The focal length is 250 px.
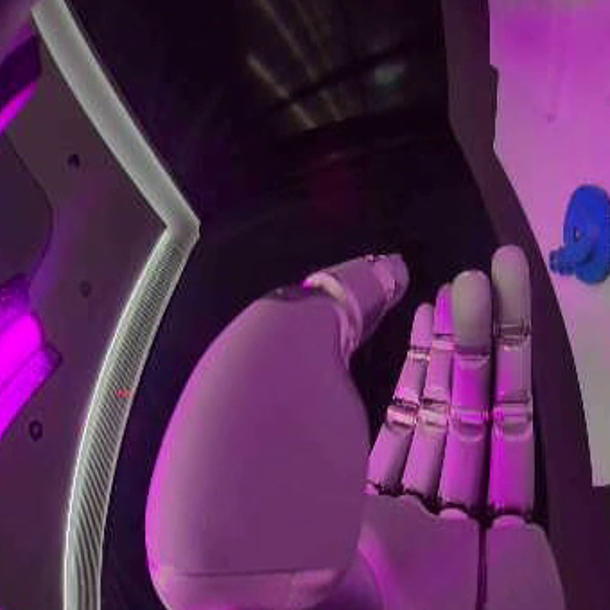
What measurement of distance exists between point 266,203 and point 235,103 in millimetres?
514

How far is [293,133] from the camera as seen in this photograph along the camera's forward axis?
50.38 inches

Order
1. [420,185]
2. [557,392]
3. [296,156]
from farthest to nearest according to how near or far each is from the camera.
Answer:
[296,156]
[420,185]
[557,392]

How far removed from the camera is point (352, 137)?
119.7cm

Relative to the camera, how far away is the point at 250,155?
143.2cm

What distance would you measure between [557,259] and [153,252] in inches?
78.35

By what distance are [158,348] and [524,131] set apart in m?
1.751

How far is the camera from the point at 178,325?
4.575 ft

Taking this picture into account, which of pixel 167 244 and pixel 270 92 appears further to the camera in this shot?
pixel 167 244

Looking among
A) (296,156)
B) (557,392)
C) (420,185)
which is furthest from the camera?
(296,156)

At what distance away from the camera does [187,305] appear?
4.673ft

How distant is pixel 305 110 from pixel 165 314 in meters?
1.310

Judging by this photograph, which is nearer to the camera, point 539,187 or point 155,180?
point 539,187

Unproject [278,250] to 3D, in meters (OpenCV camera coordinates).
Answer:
(-0.128, -0.213, 1.190)

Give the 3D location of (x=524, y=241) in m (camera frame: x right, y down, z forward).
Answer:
(0.278, -0.080, 0.231)

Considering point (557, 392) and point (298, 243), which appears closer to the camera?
point (557, 392)

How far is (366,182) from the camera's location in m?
1.116

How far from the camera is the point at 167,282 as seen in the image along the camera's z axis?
1605 millimetres

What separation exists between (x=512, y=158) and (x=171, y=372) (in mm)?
1511

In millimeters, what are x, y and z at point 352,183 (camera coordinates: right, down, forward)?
(220, -486, 1155)

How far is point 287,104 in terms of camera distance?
3.881 feet

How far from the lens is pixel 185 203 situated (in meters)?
1.762

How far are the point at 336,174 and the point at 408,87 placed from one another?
51.5 centimetres
